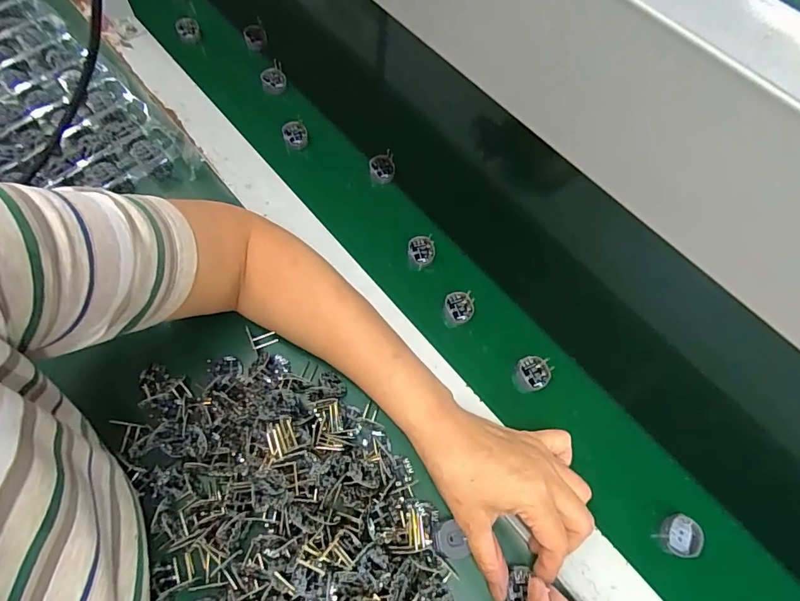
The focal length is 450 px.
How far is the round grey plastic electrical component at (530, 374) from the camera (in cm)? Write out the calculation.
Endpoints: (512, 376), (551, 376)
True size ≈ 3.5 cm
Apparent size = 551 − 512 = 39 px
Distance from the camera = focal length × true size / apparent size = 450 × 3.5 / 39 = 40.4 cm
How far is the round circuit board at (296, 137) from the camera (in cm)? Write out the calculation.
Endpoints: (295, 120), (294, 150)
True size ≈ 3.4 cm
Apparent size = √((295 − 294)² + (150 − 120)²) = 30 px
Distance from the camera = focal length × true size / apparent size = 450 × 3.4 / 30 = 51.0 cm
